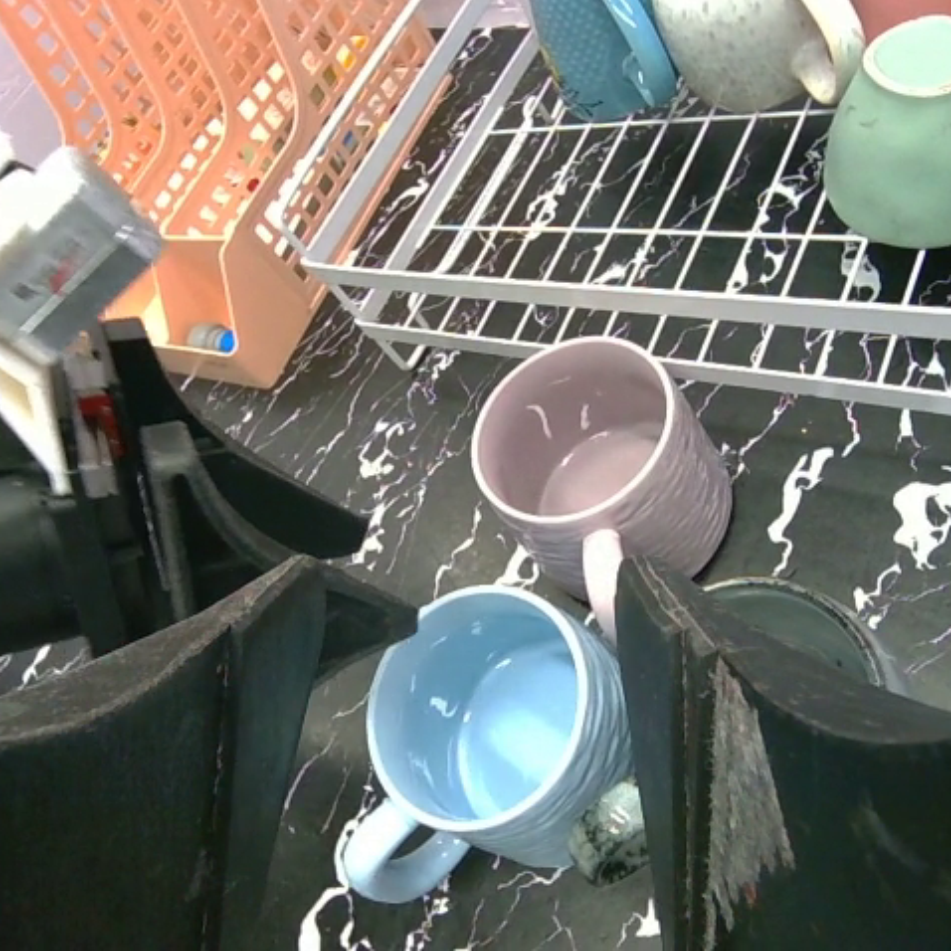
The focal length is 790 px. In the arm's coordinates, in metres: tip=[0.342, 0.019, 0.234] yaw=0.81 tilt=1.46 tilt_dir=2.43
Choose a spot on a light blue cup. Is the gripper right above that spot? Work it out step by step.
Light blue cup: at (496, 721)
Where the gripper would land: (709, 784)
Gap right in the picture: about -0.086 m
Gap up in the picture: about 0.032 m
Picture right, in the arm's axes = (cos(yaw), sin(yaw)) = (cos(0.81), sin(0.81)) = (0.689, 0.724)
Picture up, in the arm's axes = (-sin(yaw), cos(yaw)) = (-0.724, 0.689)
Move = gap right * picture right + gap up * picture up = -0.086 * (0.689, 0.724) + 0.032 * (-0.724, 0.689) = (-0.082, -0.040) m
New position = tip + move = (0.342, 0.019) + (-0.082, -0.040) = (0.260, -0.021) m
Length of the move = sqrt((-0.082)^2 + (-0.040)^2) = 0.091 m
Lined up (within 0.02 m)? 0.091 >= 0.02, so no
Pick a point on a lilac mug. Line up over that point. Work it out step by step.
Lilac mug: at (597, 462)
Where the gripper would land: (709, 784)
Gap right in the picture: about -0.031 m
Gap up in the picture: about 0.161 m
Picture right, in the arm's axes = (cos(yaw), sin(yaw)) = (cos(0.81), sin(0.81)) = (0.689, 0.724)
Picture up, in the arm's axes = (-sin(yaw), cos(yaw)) = (-0.724, 0.689)
Move = gap right * picture right + gap up * picture up = -0.031 * (0.689, 0.724) + 0.161 * (-0.724, 0.689) = (-0.138, 0.088) m
New position = tip + move = (0.342, 0.019) + (-0.138, 0.088) = (0.204, 0.107) m
Length of the move = sqrt((-0.138)^2 + 0.088^2) = 0.164 m
Already lined up (within 0.02 m)? 0.164 >= 0.02, so no
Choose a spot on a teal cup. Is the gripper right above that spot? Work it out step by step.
Teal cup: at (934, 150)
Where the gripper would land: (709, 784)
Gap right in the picture: about 0.143 m
Gap up in the picture: about 0.208 m
Picture right, in the arm's axes = (cos(yaw), sin(yaw)) = (cos(0.81), sin(0.81)) = (0.689, 0.724)
Picture up, in the arm's axes = (-sin(yaw), cos(yaw)) = (-0.724, 0.689)
Move = gap right * picture right + gap up * picture up = 0.143 * (0.689, 0.724) + 0.208 * (-0.724, 0.689) = (-0.052, 0.247) m
New position = tip + move = (0.342, 0.019) + (-0.052, 0.247) = (0.290, 0.266) m
Length of the move = sqrt((-0.052)^2 + 0.247^2) = 0.252 m
Lined up (within 0.02 m)? 0.252 >= 0.02, so no
